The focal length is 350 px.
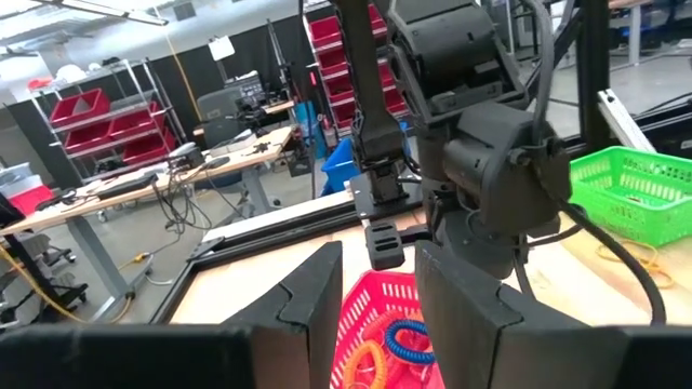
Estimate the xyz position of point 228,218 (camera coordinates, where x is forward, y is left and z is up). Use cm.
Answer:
(273.1, 93.8, -16.6)

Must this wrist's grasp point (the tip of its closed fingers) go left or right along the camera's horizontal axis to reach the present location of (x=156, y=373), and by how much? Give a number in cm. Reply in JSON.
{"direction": "left", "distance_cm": 2.9}

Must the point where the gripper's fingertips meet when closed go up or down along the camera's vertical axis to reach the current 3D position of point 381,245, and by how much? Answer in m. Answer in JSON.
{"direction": "down", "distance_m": 0.032}

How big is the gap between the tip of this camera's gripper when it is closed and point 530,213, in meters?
0.13

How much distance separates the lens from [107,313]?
217.6 centimetres

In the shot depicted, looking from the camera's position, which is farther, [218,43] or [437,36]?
[218,43]

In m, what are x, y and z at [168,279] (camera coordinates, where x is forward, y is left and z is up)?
(2.389, 1.241, -0.562)

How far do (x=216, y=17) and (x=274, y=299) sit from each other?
4.48 m

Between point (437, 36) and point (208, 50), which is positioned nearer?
point (437, 36)

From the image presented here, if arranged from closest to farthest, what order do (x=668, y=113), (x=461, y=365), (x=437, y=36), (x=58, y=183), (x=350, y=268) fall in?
(x=461, y=365) → (x=437, y=36) → (x=350, y=268) → (x=668, y=113) → (x=58, y=183)

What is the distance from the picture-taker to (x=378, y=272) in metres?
0.36

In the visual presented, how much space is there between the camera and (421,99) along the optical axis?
24.1cm

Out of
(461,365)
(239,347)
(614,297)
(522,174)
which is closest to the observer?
(239,347)

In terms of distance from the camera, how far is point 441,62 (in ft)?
0.77

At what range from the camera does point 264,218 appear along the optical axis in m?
0.73

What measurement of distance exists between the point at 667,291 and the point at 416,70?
303 millimetres

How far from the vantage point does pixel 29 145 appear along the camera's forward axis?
3963 mm

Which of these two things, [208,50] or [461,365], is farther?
[208,50]

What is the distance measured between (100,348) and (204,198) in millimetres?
3461

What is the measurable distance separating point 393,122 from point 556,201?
36.0cm

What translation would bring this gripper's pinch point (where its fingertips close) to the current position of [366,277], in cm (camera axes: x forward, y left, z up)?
(25.4, -0.8, -6.4)

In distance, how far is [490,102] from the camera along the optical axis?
22.4cm

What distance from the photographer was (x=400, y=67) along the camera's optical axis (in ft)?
0.83

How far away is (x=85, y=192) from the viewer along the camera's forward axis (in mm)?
2039

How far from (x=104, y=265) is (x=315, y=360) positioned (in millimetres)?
2722

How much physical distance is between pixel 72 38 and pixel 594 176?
4981mm

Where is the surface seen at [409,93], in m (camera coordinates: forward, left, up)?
(0.253, -0.044, 0.075)
